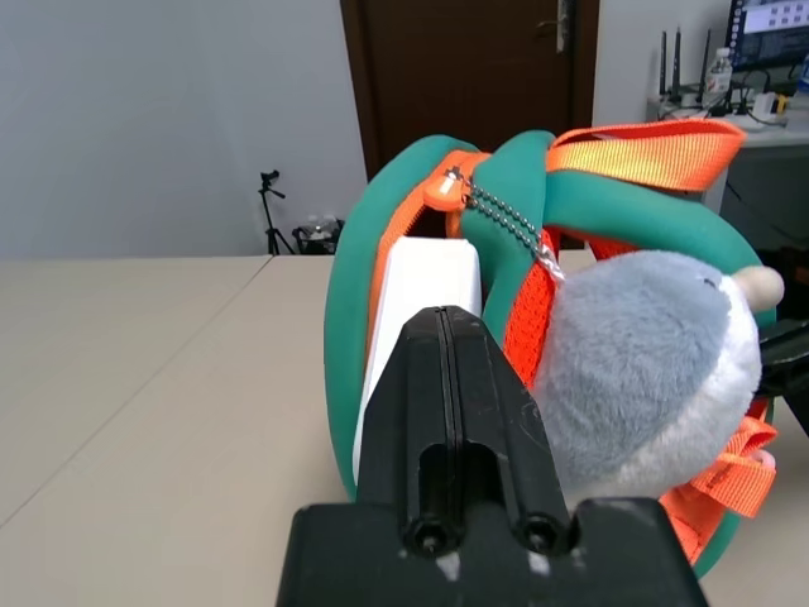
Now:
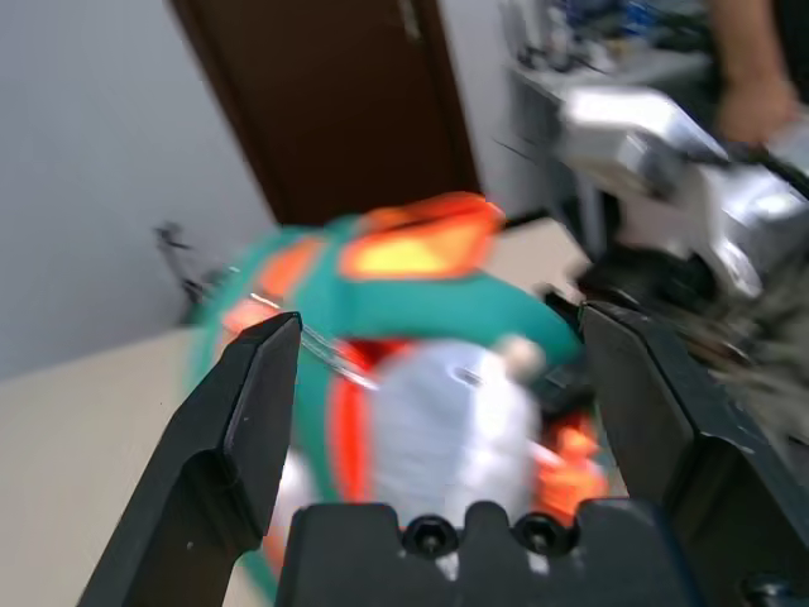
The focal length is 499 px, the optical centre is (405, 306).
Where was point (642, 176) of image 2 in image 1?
out of view
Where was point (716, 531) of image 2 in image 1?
on the gripper
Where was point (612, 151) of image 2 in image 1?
out of view
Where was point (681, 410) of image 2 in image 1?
on the gripper
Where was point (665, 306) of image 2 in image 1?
out of view
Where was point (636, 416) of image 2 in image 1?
on the gripper
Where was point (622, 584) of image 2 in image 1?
on the gripper
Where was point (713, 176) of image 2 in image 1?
out of view
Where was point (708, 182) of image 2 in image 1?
out of view
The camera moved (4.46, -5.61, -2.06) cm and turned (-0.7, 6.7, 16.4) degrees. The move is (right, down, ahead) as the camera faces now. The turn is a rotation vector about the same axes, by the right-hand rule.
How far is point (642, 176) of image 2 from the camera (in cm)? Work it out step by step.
In image 1: out of view, so can't triangulate
Depth by eye: about 20.2 cm
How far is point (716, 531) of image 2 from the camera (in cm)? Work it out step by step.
In image 1: it moves with the camera, so can't triangulate
Depth by eye: about 7.7 cm
